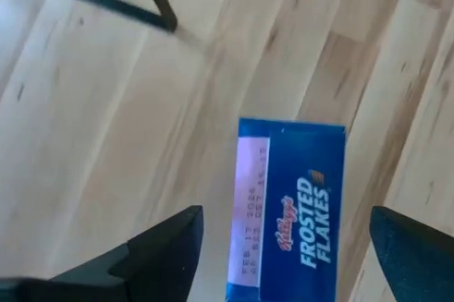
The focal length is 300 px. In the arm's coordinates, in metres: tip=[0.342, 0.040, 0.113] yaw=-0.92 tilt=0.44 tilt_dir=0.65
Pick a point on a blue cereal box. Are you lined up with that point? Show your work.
Blue cereal box: pixel (288, 214)
Where the gripper would land: (291, 221)
Gap right in the picture ≈ -0.002 m
Gap up in the picture ≈ 0.003 m
Picture right, in the arm's axes = (cos(yaw), sin(yaw)) = (cos(-0.92), sin(-0.92)) = (0.606, -0.796)
Picture up, in the arm's axes = (-sin(yaw), cos(yaw)) = (0.796, 0.606)
Move = gap right × picture right + gap up × picture up = -0.002 × (0.606, -0.796) + 0.003 × (0.796, 0.606) = (0.001, 0.003) m
New position = tip + move = (0.342, 0.040) + (0.001, 0.003) = (0.343, 0.043) m
Distance to move = √(0.001² + 0.003²) = 0.003 m
Lined up (within 0.02 m)? 0.003 < 0.02, so yes
